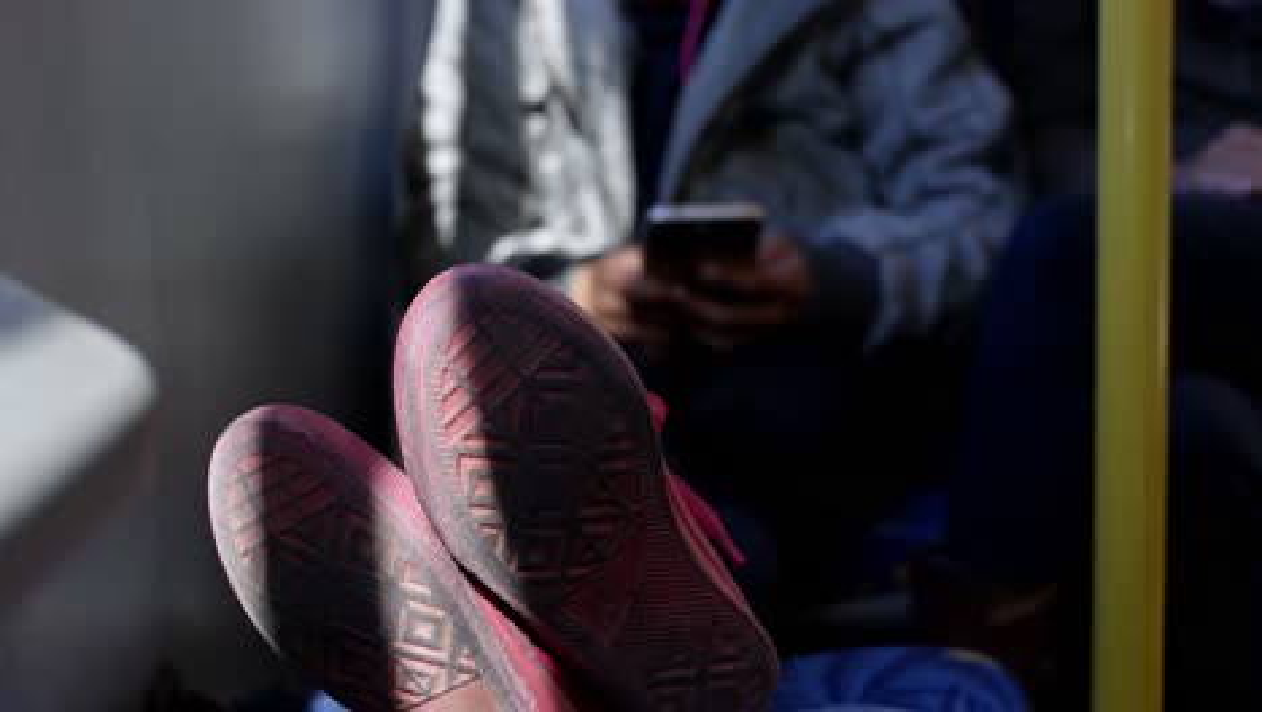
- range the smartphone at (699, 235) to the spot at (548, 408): 0.43 metres
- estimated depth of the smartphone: 1.50 metres
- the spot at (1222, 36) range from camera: 1.71 metres
